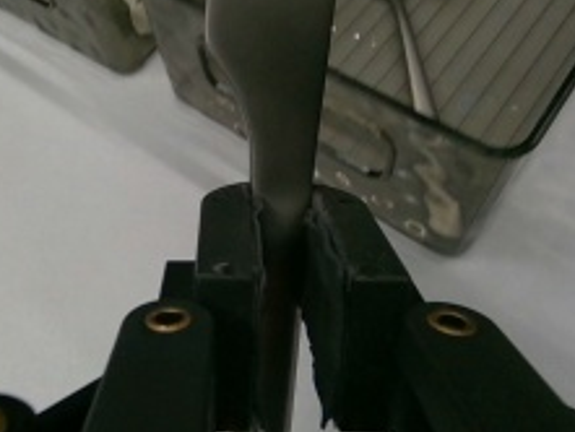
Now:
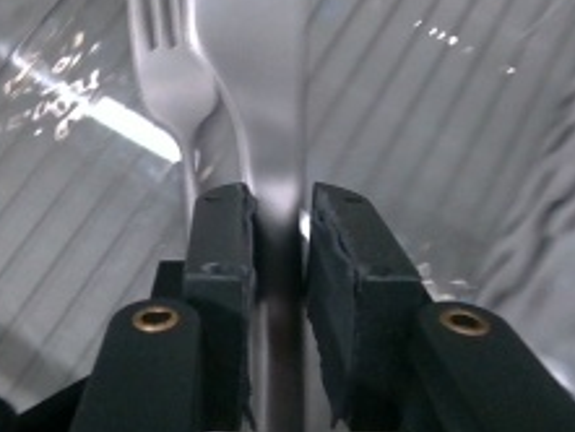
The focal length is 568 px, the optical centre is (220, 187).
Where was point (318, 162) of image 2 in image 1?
[477, 12]
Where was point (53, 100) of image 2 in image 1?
out of view
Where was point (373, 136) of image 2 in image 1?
out of view
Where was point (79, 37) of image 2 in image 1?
out of view
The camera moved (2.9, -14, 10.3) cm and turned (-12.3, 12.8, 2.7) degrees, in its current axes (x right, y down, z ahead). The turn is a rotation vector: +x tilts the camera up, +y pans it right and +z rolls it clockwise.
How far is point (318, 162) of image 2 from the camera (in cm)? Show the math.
In image 1: (477, 12)
Lens distortion: small
With the camera's turn undone = (477, 12) rotated by (12.3, -12.8, -2.7) degrees = (341, -124)
Parallax in y = -124 - 162 = -286 px
Pixels from centre = -124 - 187 = -311 px
Depth = (focal length * move down - pixels from centre * move ahead) / parallax = (568 * (-14) - (-311) * 10.3) / (-286) = (-7952 - (-3203.3)) / (-286) = -4748.7 / (-286) = 16.6 cm
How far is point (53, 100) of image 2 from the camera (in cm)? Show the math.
In image 1: out of view, so can't triangulate
Estimated depth ~ 16.5 cm
